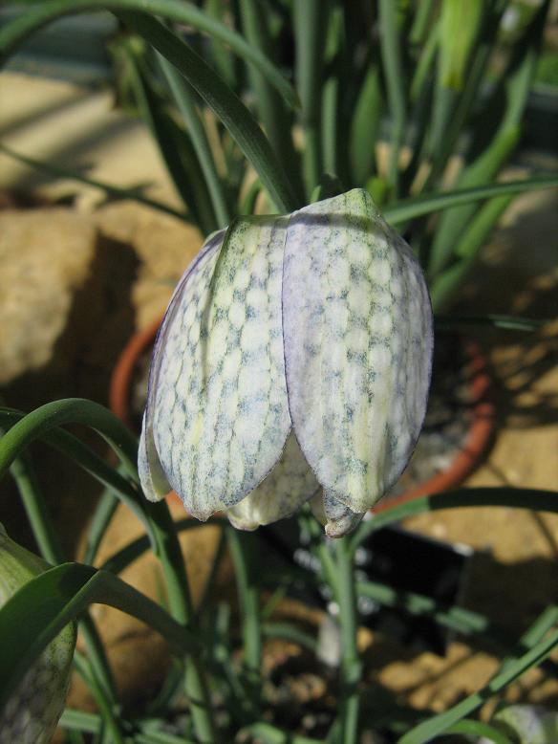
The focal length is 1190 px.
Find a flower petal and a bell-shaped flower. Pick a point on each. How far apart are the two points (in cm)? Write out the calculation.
Flower petal: pixel (354, 347), depth ≈ 15.8 cm
Bell-shaped flower: pixel (290, 367), depth ≈ 15.7 cm
Difference across the image ≈ 0.9 cm
Depth difference = 15.8 - 15.7 = 0.1 cm
Total distance = sqrt(difference across the image^2 + depth difference^2) = sqrt(0.9^2 + 0.1^2) = 0.9 cm
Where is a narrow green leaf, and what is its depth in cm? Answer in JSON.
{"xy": [221, 107], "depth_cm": 15.7}
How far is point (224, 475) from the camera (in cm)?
16.1
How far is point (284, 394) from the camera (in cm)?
16.1
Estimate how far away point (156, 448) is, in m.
0.169
